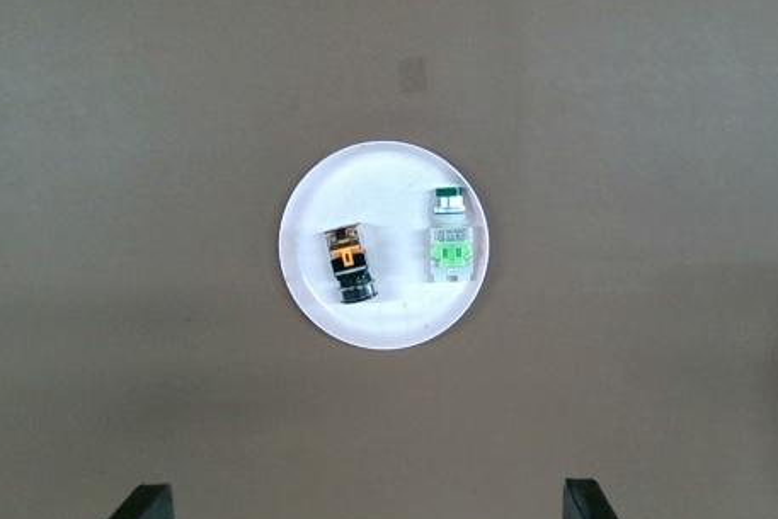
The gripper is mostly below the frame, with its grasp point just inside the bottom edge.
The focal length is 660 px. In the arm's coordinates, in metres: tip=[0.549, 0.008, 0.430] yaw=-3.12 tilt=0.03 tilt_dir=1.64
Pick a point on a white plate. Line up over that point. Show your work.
White plate: pixel (377, 184)
Going straight down, the gripper lands at: (402, 261)
Error right in the picture ~ -0.021 m
Error up in the picture ~ 0.069 m
Picture right, in the arm's axes = (cos(yaw), sin(yaw)) = (cos(-3.12), sin(-3.12)) = (-1.000, -0.022)
Picture up, in the arm's axes = (-sin(yaw), cos(yaw)) = (0.022, -1.000)
Move = error right * picture right + error up * picture up = -0.021 * (-1.000, -0.022) + 0.069 * (0.022, -1.000) = (0.023, -0.069) m
New position = tip + move = (0.549, 0.008) + (0.023, -0.069) = (0.572, -0.061) m
Distance to move = sqrt(0.023**2 + (-0.069)**2) = 0.073 m
Lined up before moving (within 0.02 m)? 0.073 >= 0.02, so no
